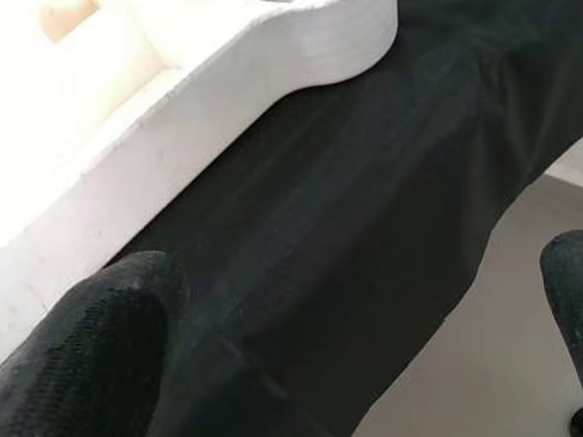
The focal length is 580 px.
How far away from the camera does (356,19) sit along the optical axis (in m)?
0.19

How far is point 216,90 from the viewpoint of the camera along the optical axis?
0.19 metres

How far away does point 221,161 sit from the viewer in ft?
0.66

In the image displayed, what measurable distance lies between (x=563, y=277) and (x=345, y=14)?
13.3 centimetres

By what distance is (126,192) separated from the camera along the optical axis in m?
0.18

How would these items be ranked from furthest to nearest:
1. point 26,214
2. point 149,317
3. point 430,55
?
1. point 430,55
2. point 26,214
3. point 149,317

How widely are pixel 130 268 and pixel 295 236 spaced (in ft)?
0.30

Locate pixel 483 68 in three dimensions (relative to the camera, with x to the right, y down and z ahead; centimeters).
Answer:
(6.8, -5.3, 19.7)

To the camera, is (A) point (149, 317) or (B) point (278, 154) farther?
(B) point (278, 154)

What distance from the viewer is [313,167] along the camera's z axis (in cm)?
19.2

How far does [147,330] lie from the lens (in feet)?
0.27

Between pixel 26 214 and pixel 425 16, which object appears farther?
pixel 425 16

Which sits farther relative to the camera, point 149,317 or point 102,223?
point 102,223

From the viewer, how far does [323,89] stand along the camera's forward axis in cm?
21.1

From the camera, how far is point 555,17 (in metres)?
0.20

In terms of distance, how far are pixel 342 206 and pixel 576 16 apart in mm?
119

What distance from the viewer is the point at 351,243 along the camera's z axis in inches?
6.88

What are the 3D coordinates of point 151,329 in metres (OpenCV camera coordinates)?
(-0.020, 0.016, 0.082)

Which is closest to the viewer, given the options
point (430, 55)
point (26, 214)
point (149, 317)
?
point (149, 317)

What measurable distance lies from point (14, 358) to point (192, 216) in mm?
120

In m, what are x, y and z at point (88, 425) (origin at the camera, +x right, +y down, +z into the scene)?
(-0.023, 0.023, 0.066)
